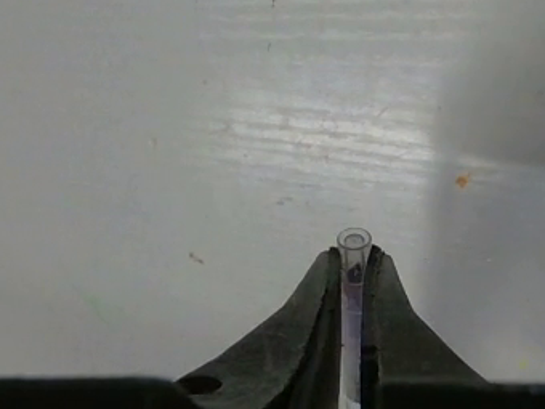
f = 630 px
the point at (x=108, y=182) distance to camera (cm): 24.4
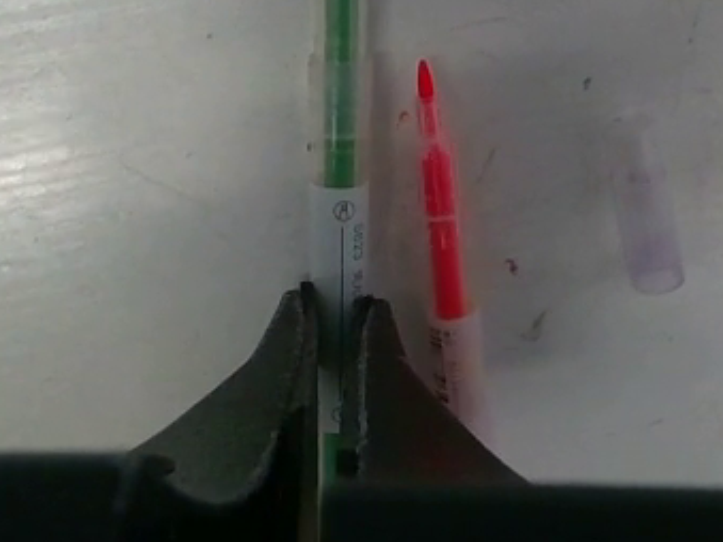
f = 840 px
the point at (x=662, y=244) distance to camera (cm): 16.0
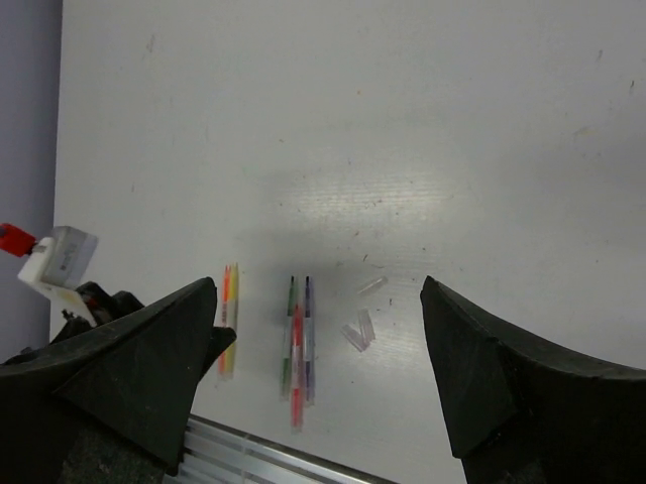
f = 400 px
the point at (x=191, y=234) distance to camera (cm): 54.0
